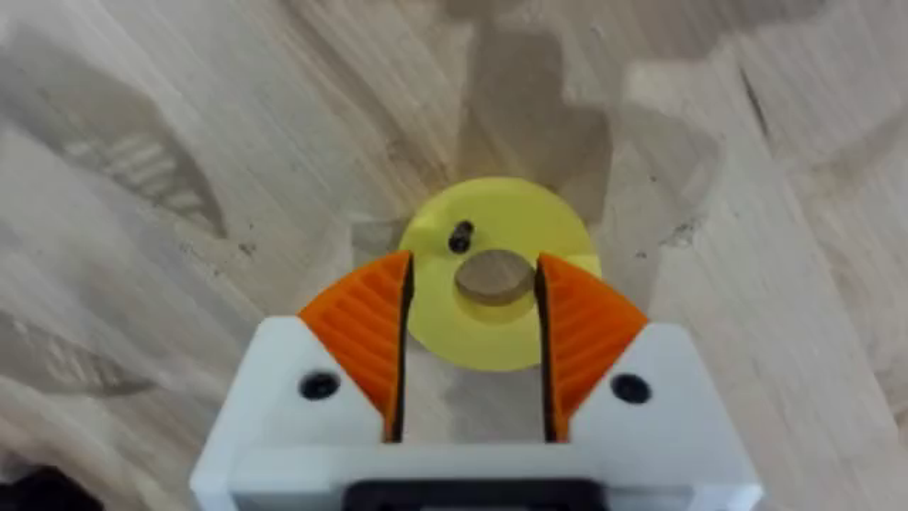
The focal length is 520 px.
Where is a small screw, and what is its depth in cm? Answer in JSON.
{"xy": [458, 242], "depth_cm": 20.8}
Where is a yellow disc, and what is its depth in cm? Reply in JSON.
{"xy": [480, 335], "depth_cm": 23.0}
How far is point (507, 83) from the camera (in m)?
0.198
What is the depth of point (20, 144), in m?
0.216
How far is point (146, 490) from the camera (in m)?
0.309
